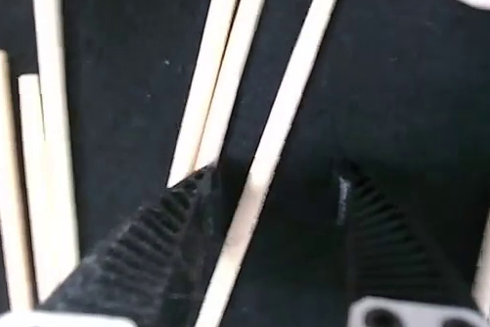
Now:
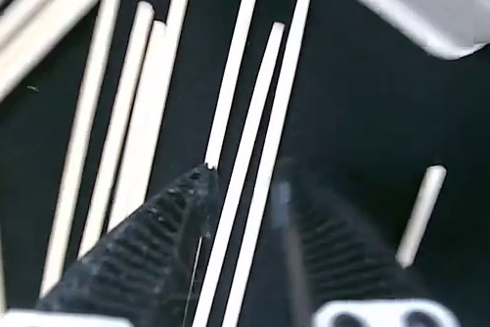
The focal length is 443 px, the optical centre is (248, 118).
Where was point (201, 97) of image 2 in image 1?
[129, 166]
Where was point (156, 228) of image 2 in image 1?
on the gripper
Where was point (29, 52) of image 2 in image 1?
out of view
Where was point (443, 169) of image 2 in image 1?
out of view
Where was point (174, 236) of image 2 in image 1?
on the gripper
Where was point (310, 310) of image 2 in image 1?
on the gripper
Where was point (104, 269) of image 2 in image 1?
on the gripper
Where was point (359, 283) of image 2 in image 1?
on the gripper
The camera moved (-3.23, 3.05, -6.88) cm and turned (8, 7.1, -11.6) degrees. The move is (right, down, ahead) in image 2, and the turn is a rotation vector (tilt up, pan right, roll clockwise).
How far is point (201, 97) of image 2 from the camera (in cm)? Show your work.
Same point in image 1: (129, 166)
Lens distortion: small
With the camera's turn undone = (129, 166) rotated by (-8, -7.1, 11.6) degrees = (50, 200)
Parallax in x = 50 - 201 = -151 px
Pixels from centre = 50 - 248 = -198 px
Depth = (focal length * move right - pixels from centre * move ahead) / parallax = (443 * (-3.23) - (-198) * (-6.88)) / (-151) = (-1430.89 - 1362.24) / (-151) = -2793.13 / (-151) = 18.5 cm
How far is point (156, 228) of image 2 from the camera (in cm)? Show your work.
Same point in image 1: it moves with the camera, so can't triangulate
Estimated depth ~ 10.3 cm
